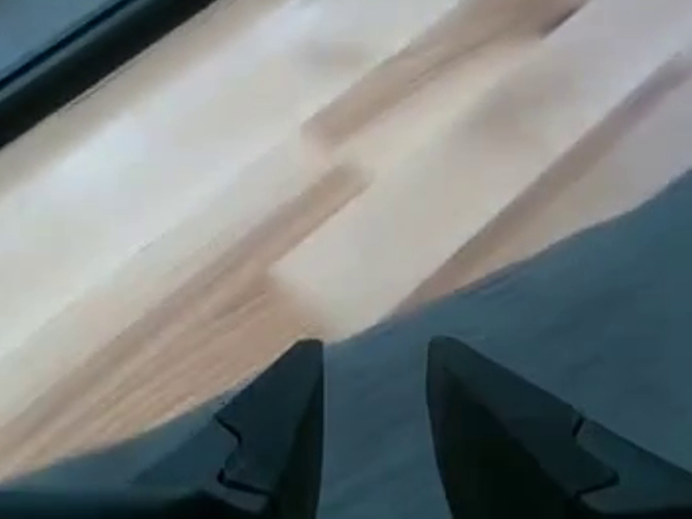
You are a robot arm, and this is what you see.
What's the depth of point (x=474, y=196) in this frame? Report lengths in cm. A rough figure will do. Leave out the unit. 23
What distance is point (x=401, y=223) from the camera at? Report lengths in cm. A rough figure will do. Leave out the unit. 23
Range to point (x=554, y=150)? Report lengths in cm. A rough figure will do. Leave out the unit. 24
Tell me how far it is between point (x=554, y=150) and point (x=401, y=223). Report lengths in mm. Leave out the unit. 64
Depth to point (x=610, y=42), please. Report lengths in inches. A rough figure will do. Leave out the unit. 10
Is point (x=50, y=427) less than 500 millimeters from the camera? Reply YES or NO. YES.
